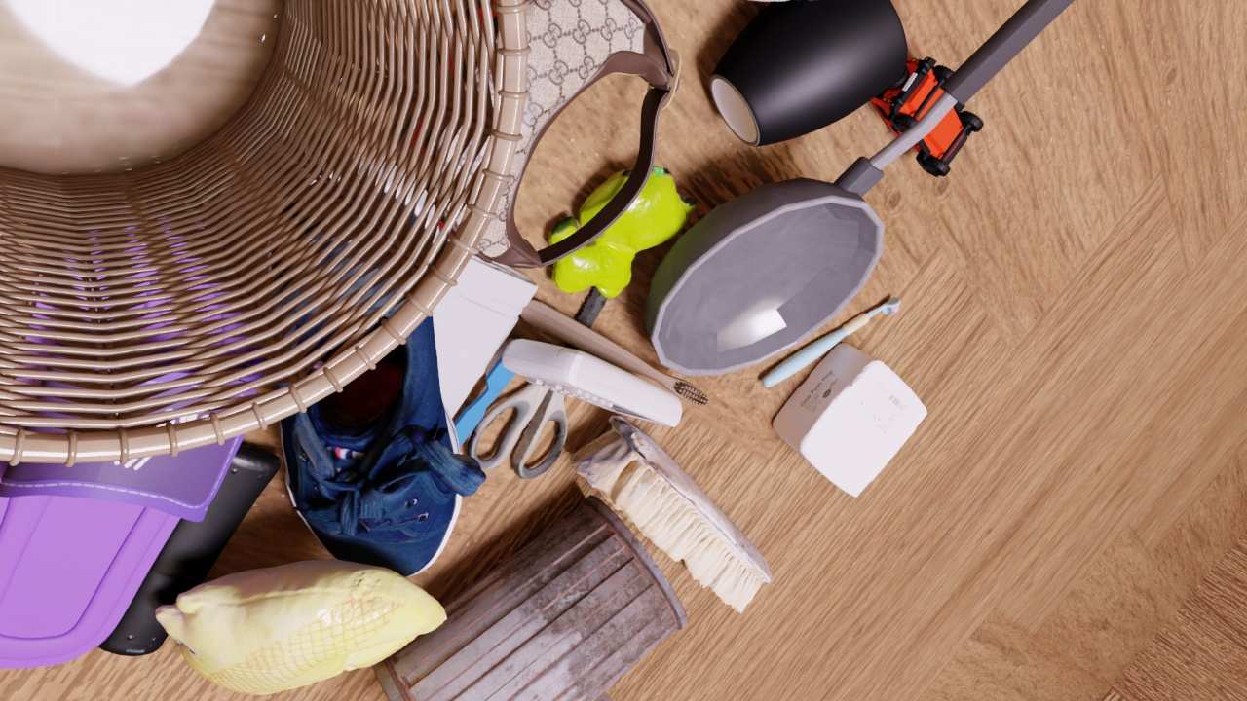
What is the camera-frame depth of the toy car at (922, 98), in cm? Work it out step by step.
Edge pixels: (882, 93), (948, 173)
True size across the line of sight ≈ 7.7 cm
Size in the image = √((948 − 882)² + (173 − 93)²) = 104 px
Focal length ≈ 890 px
Distance = focal length × true size ÷ size in the image = 890 × 7.7 ÷ 104 = 65.9 cm
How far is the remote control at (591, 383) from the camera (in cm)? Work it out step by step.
Edge pixels: (504, 348), (682, 412)
True size across the line of sight ≈ 12.5 cm
Size in the image = √((682 − 504)² + (412 − 348)²) = 189 px
Distance = focal length × true size ÷ size in the image = 890 × 12.5 ÷ 189 = 58.9 cm
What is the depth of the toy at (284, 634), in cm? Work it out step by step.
Edge pixels: (181, 651), (433, 596)
True size across the line of sight ≈ 15.5 cm
Size in the image = √((433 − 181)² + (651 − 596)²) = 258 px
Distance = focal length × true size ÷ size in the image = 890 × 15.5 ÷ 258 = 53.5 cm
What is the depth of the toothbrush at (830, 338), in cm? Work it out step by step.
Edge pixels: (761, 383), (900, 299)
True size across the line of sight ≈ 14.1 cm
Size in the image = √((900 − 761)² + (383 − 299)²) = 162 px
Distance = focal length × true size ÷ size in the image = 890 × 14.1 ÷ 162 = 77.5 cm
